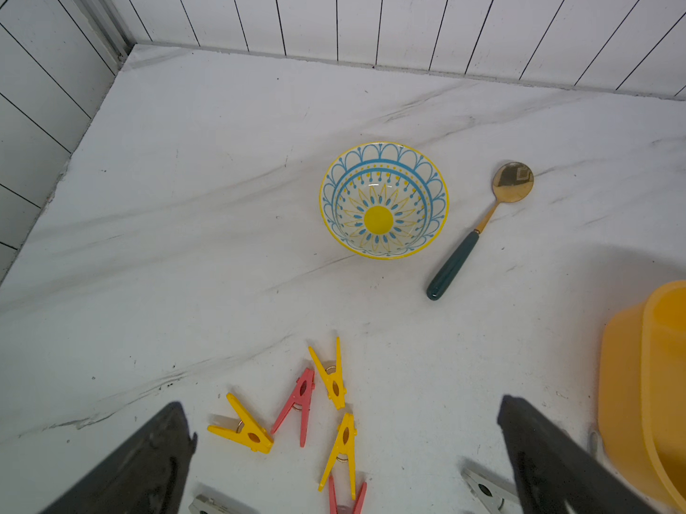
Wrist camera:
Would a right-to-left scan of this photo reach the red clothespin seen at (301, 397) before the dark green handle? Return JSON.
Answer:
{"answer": "no"}
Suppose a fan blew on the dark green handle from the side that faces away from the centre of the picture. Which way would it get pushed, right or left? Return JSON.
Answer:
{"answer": "left"}
